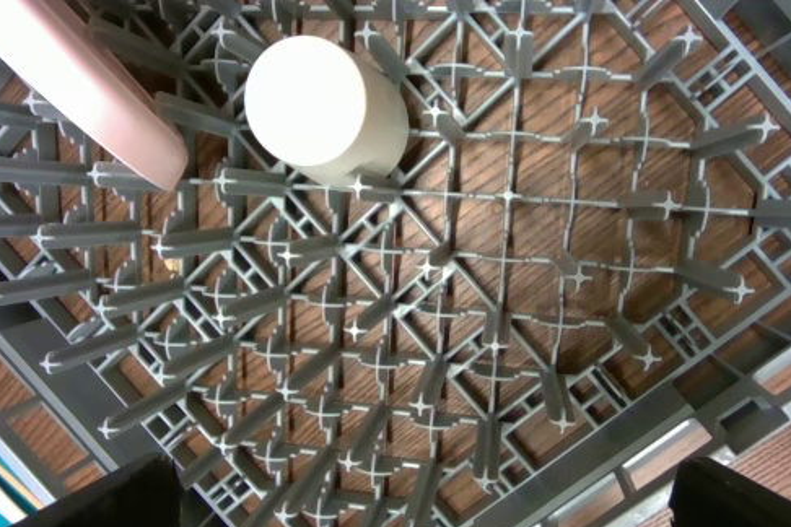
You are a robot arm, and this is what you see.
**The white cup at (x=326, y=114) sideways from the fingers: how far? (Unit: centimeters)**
4.6 cm left

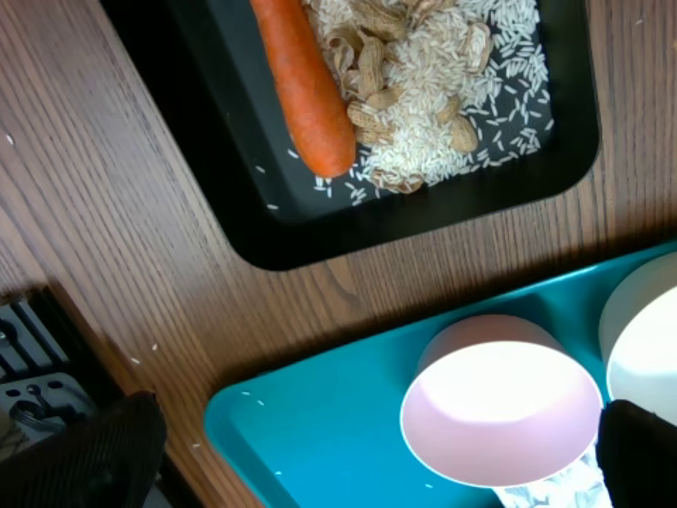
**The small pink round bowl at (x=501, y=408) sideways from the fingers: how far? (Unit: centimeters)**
8.5 cm right

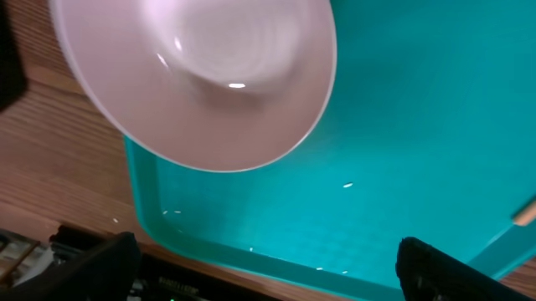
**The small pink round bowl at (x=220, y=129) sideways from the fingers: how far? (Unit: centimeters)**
2.8 cm left

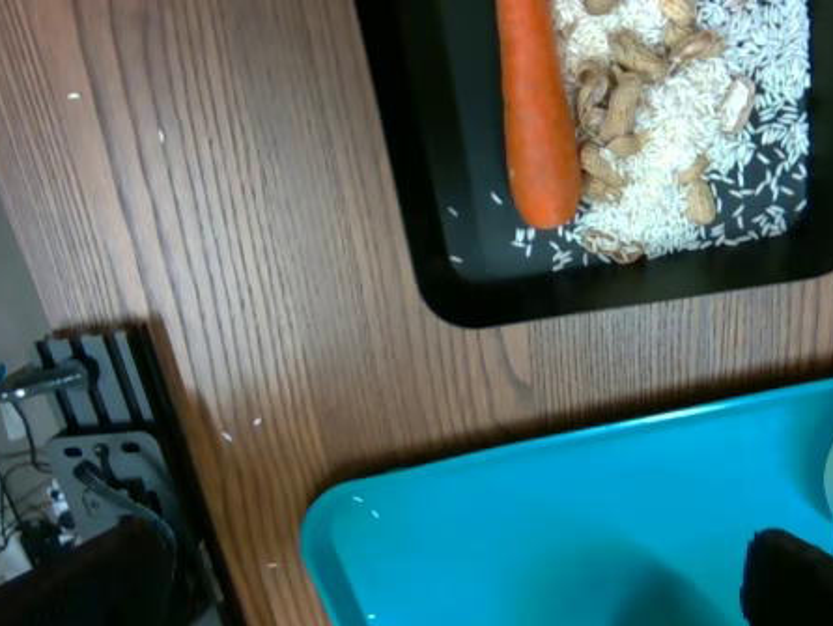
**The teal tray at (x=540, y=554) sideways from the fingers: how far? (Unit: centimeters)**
4.9 cm right

